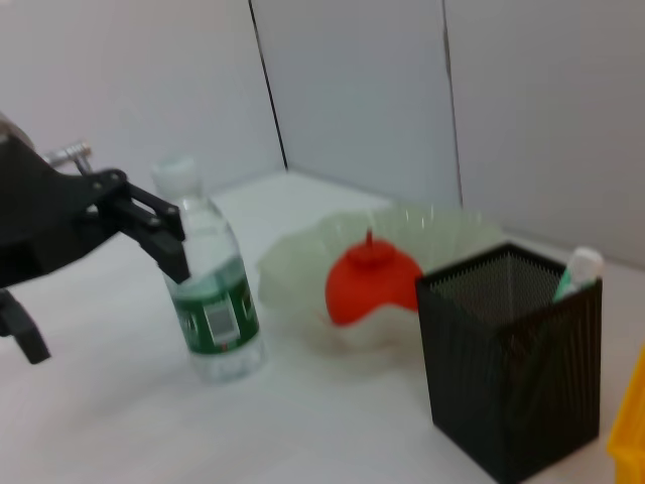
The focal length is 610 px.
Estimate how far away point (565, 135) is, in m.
0.543
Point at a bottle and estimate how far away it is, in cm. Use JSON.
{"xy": [214, 303], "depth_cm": 44.9}
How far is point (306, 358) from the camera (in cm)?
49.8
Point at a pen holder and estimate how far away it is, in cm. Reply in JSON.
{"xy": [511, 355], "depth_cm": 30.8}
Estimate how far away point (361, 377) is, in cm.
46.0
